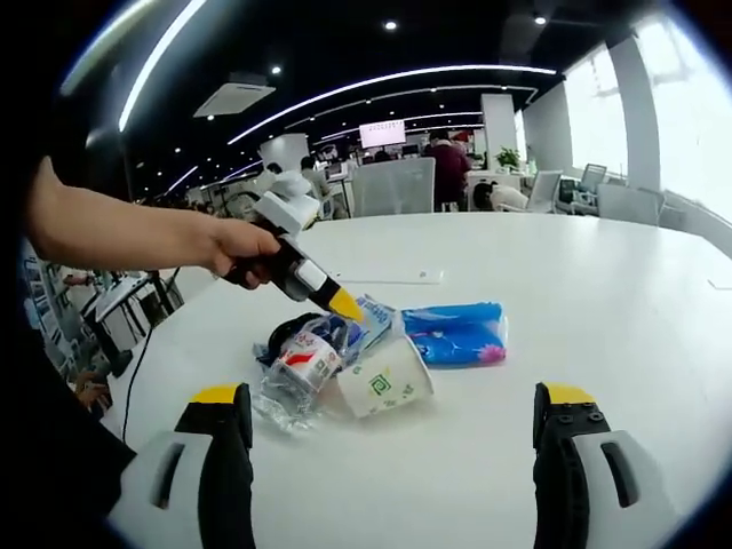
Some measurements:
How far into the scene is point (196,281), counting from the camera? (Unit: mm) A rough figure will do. 1782 mm
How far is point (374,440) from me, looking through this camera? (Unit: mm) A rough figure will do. 219 mm
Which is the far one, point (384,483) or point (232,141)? Point (232,141)
